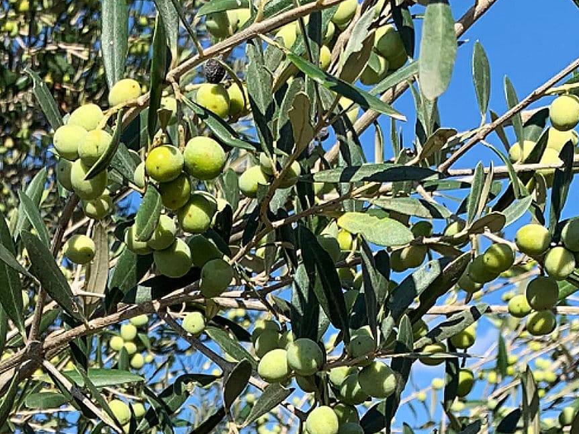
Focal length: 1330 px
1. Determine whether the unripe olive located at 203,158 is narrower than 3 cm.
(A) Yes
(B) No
(A)
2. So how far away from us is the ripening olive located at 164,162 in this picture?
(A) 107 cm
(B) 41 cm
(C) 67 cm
(B)
